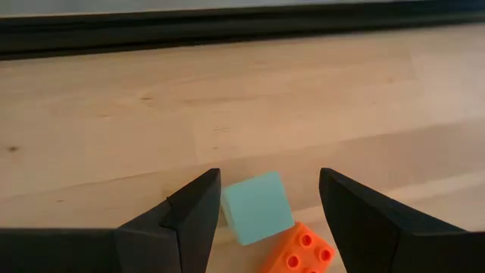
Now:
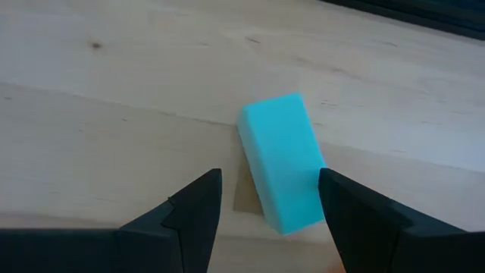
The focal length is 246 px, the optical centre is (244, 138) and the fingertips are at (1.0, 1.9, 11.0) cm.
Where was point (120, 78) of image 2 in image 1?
[43, 169]
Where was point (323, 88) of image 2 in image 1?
[214, 118]
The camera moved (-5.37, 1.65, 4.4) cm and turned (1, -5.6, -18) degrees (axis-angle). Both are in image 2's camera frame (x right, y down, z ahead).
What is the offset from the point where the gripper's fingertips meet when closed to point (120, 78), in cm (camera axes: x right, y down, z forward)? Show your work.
Same point in image 1: (43, 169)
Lens distortion: small
With the camera's turn undone = (43, 169) rotated by (-1, 5.6, 18) degrees = (80, 115)
Disparity in x = 80 - 120 = -40 px
Pixels from centre = 80 - 244 = -164 px
Depth = (focal length * move right - pixels from centre * move ahead) / disparity = (246 * (-5.37) - (-164) * 4.4) / (-40) = (-1321.02 - (-721.6)) / (-40) = -599.42 / (-40) = 15.0 cm
Right of the camera = (x - centre x) * depth / focal length = (120 - 244) * 15.0 / 246 = -7.6 cm
Down from the camera = (y - centre y) * depth / focal length = (78 - 138) * 15.0 / 246 = -3.7 cm
From the fingertips = (right, down, depth) - fingertips = (-7.6, -3.7, 15.0) - (1.0, 1.9, 11.0) = (-8.6, -5.6, 4.0) cm
If I closed now, would that point be between the fingertips? no
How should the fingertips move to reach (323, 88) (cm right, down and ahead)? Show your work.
Same point in image 1: (214, 118)
Lens distortion: small
With the camera's turn undone = (214, 118) rotated by (-1, 5.6, 18) degrees = (245, 118)
Disparity in x = 245 - 323 = -78 px
Pixels from centre = 245 - 244 = 1 px
Depth = (focal length * move right - pixels from centre * move ahead) / disparity = (246 * (-5.37) - 1 * 4.4) / (-78) = (-1321.02 - 4.4) / (-78) = -1325.42 / (-78) = 17.0 cm
Right of the camera = (x - centre x) * depth / focal length = (323 - 244) * 17.0 / 246 = 5.5 cm
Down from the camera = (y - centre y) * depth / focal length = (88 - 138) * 17.0 / 246 = -3.5 cm
From the fingertips = (right, down, depth) - fingertips = (5.5, -3.5, 17.0) - (1.0, 1.9, 11.0) = (4.5, -5.4, 6.0) cm
If I closed now, would that point be between the fingertips? no
